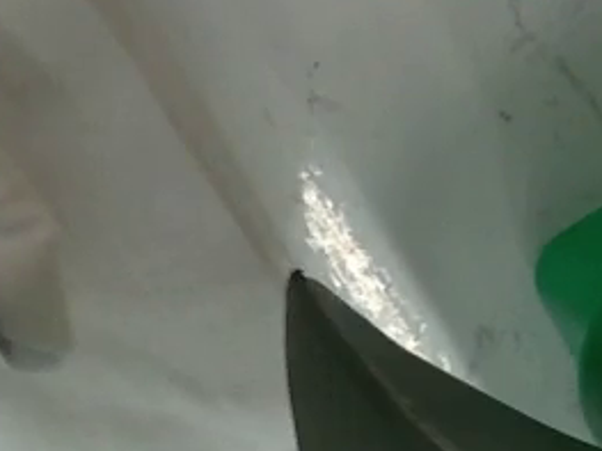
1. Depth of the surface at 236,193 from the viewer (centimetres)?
16.1 centimetres or so.
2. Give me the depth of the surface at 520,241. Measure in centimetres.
I'd say 17.2 centimetres.
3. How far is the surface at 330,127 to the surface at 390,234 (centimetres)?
Approximately 2.3 centimetres.
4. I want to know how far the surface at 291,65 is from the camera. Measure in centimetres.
Looks like 15.8 centimetres.
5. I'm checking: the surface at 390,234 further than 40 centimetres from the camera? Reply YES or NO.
NO
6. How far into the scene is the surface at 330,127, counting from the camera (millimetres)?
Depth: 161 millimetres.
